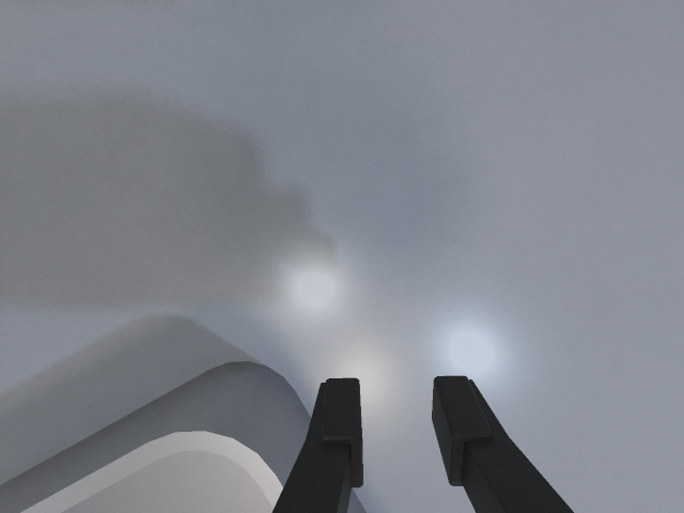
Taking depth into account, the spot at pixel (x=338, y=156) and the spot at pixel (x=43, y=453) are 175 millimeters apart.
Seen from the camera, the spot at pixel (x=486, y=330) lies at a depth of 177 millimeters.
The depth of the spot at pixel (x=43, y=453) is 178 millimeters.
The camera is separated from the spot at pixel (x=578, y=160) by 171 millimeters.
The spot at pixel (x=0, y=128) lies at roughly 167 millimeters from the camera.
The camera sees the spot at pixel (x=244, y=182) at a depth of 170 millimeters.
